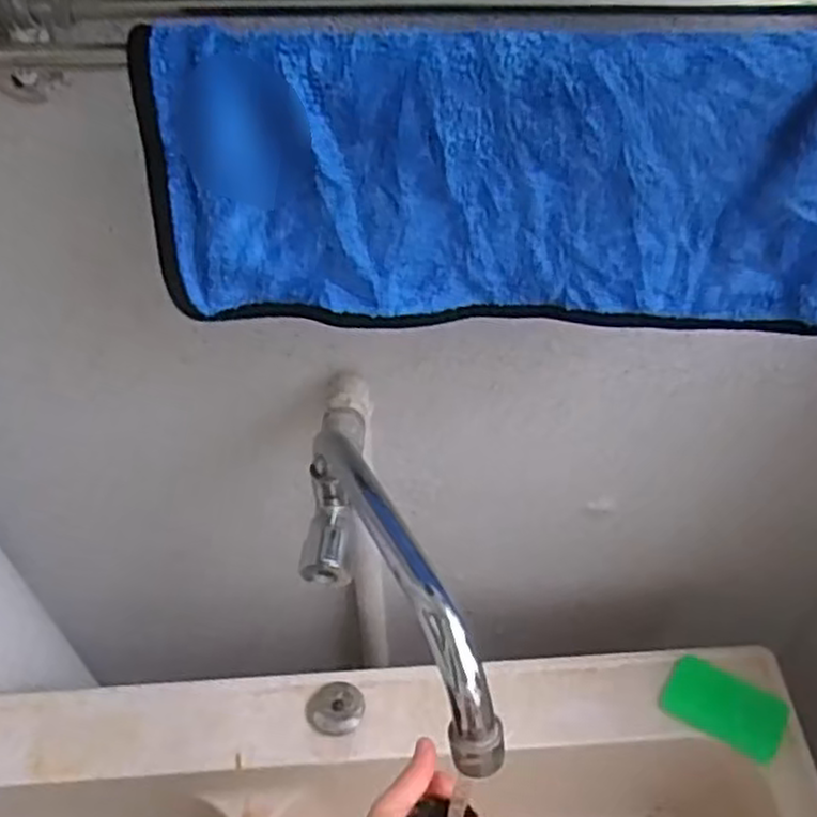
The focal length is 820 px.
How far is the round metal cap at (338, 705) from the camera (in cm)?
72.3
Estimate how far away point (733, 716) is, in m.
0.72
